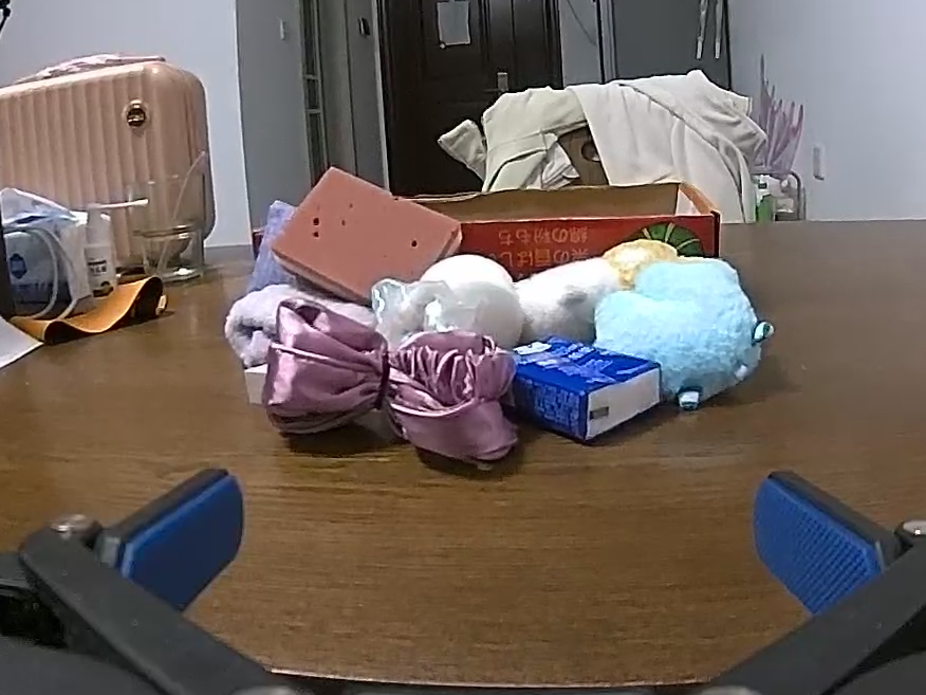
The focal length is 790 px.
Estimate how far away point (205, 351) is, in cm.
51.2
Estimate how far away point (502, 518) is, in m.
0.278
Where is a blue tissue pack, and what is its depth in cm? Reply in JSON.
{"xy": [585, 386], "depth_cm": 33.7}
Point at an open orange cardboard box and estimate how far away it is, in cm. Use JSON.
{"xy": [585, 222], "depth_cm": 51.6}
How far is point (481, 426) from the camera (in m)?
0.317
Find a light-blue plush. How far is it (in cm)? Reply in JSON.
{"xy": [674, 323], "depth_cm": 37.9}
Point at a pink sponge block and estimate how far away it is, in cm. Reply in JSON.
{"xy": [363, 249], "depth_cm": 47.0}
